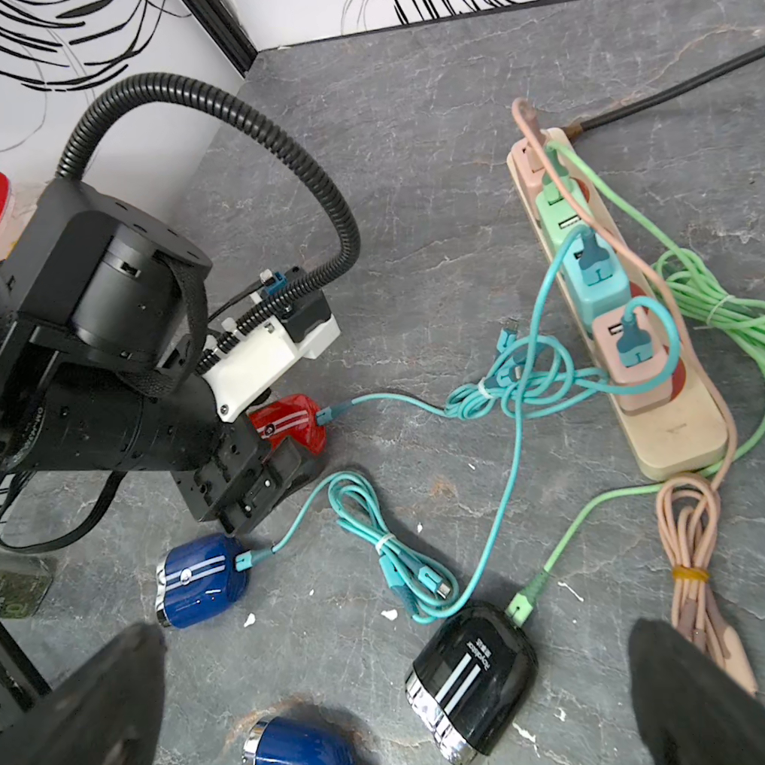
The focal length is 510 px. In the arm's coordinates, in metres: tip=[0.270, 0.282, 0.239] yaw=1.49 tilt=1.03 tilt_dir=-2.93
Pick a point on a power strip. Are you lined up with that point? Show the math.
Power strip: pixel (683, 441)
Going straight down, the gripper lands at: (582, 654)
Gap right in the picture ≈ 0.071 m
Gap up in the picture ≈ 0.093 m
Picture right, in the arm's axes = (cos(yaw), sin(yaw)) = (cos(1.49), sin(1.49)) = (0.081, 0.997)
Picture up, in the arm's axes = (-sin(yaw), cos(yaw)) = (-0.997, 0.081)
Move = gap right · picture right + gap up · picture up = 0.071 · (0.081, 0.997) + 0.093 · (-0.997, 0.081) = (-0.087, 0.078) m
Target = tip + move = (0.270, 0.282) + (-0.087, 0.078) = (0.183, 0.360) m
Length of the move = √((-0.087)² + 0.078²) = 0.117 m
Lined up (within 0.02 m)? 0.117 ≥ 0.02, so no
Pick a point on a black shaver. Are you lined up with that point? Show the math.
Black shaver: pixel (474, 671)
Going straight down, the gripper lands at: (582, 654)
Gap right in the picture ≈ -0.053 m
Gap up in the picture ≈ -0.008 m
Picture right, in the arm's axes = (cos(yaw), sin(yaw)) = (cos(1.49), sin(1.49)) = (0.081, 0.997)
Picture up, in the arm's axes = (-sin(yaw), cos(yaw)) = (-0.997, 0.081)
Move = gap right · picture right + gap up · picture up = -0.053 · (0.081, 0.997) + (-0.008) · (-0.997, 0.081) = (0.004, -0.053) m
Target = tip + move = (0.270, 0.282) + (0.004, -0.053) = (0.274, 0.229) m
Length of the move = √(0.004² + (-0.053)²) = 0.053 m
Lined up (within 0.02 m)? 0.053 ≥ 0.02, so no
